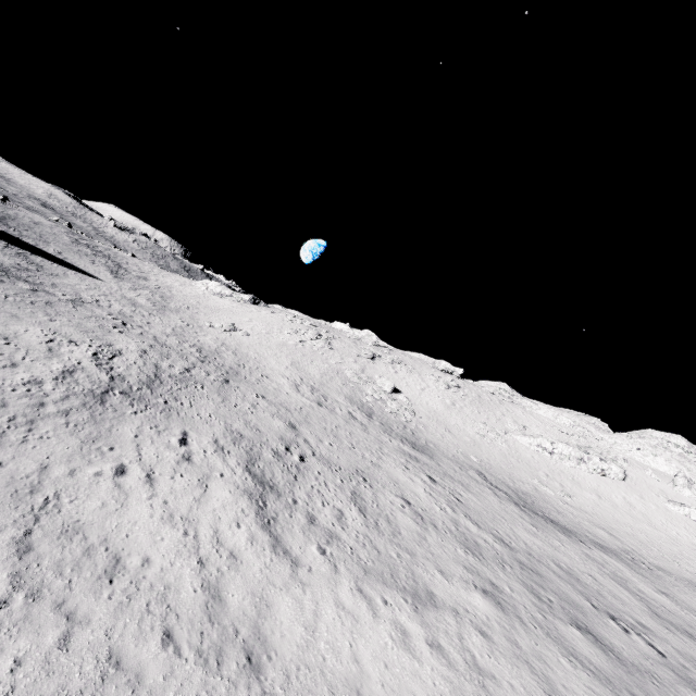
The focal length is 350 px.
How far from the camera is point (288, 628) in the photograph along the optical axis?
30.5 feet

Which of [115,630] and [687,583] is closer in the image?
[115,630]

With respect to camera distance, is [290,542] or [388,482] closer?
[290,542]

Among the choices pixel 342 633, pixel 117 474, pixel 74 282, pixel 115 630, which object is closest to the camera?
pixel 115 630

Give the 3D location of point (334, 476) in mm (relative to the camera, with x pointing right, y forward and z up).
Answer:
(-717, 18344, -6793)

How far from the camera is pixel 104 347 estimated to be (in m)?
21.2

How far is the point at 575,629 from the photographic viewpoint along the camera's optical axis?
13.5 meters

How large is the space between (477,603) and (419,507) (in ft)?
19.7

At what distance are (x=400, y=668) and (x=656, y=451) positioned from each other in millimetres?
58517

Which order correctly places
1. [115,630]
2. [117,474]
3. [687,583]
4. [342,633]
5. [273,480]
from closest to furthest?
[115,630] < [342,633] < [117,474] < [273,480] < [687,583]

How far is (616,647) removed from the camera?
13.2 meters

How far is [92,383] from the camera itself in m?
16.8

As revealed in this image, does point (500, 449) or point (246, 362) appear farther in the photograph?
point (500, 449)

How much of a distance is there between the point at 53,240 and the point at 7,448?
46.5m

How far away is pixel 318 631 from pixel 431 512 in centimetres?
1063

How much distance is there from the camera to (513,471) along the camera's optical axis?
36.5 metres

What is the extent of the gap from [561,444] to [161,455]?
45.1 m

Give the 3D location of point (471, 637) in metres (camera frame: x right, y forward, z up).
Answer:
(3.94, 11.10, -9.25)

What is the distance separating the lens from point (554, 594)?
15.4 metres

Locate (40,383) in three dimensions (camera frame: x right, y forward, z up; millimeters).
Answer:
(-13104, 14844, -1508)

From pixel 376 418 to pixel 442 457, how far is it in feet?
23.6

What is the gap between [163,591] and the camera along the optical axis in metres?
8.86

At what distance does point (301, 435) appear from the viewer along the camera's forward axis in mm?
21797
